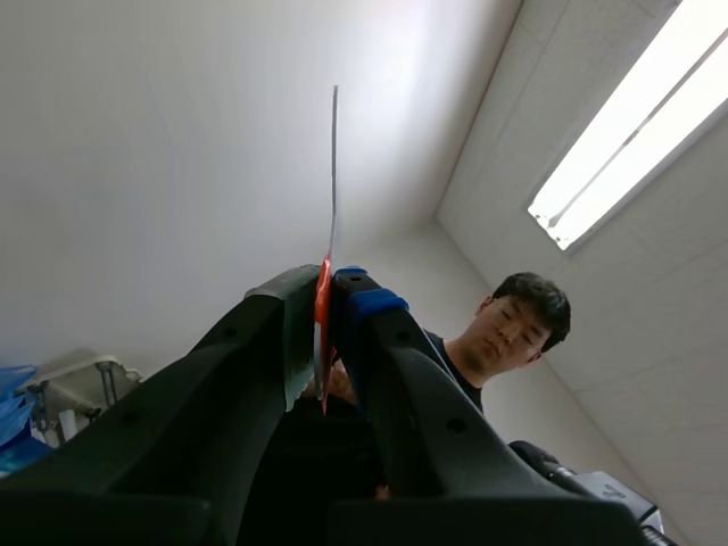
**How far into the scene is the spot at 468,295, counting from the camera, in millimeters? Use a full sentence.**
The spot at 468,295 is at a depth of 2405 mm.

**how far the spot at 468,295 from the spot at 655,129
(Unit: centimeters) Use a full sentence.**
A straight line from the spot at 468,295 to the spot at 655,129 would be 129.0 cm long.

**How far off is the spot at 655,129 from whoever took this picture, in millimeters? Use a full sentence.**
Along the camera's viewing axis, the spot at 655,129 is 1276 mm out.

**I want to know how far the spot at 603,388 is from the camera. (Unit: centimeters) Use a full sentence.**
The z-distance from the camera to the spot at 603,388 is 196.9 cm.

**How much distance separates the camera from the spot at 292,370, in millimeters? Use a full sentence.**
The camera is separated from the spot at 292,370 by 110 mm.

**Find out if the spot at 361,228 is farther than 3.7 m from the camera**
No

